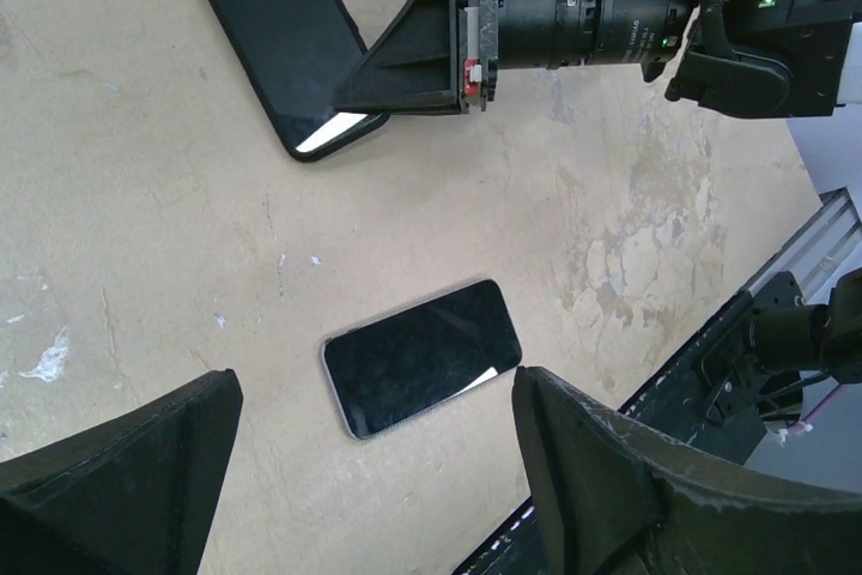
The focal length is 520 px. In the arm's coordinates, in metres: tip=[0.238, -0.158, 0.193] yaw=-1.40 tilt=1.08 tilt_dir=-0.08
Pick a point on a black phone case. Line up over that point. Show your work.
Black phone case: at (357, 131)
Spot straight below the gripper: (263, 387)
Offset right in the picture ≈ 0.051 m
Offset up in the picture ≈ 0.174 m
Picture right, in the arm's axes = (cos(yaw), sin(yaw)) = (cos(-1.40), sin(-1.40)) = (0.170, -0.985)
Picture up, in the arm's axes = (-sin(yaw), cos(yaw)) = (0.985, 0.170)
Move = offset right × picture right + offset up × picture up = 0.051 × (0.170, -0.985) + 0.174 × (0.985, 0.170) = (0.180, -0.021) m
New position = tip + move = (0.238, -0.158) + (0.180, -0.021) = (0.418, -0.179) m
Distance to move = √(0.180² + (-0.021)²) = 0.181 m
Lined up to begin with (within 0.02 m)? 0.181 ≥ 0.02, so no
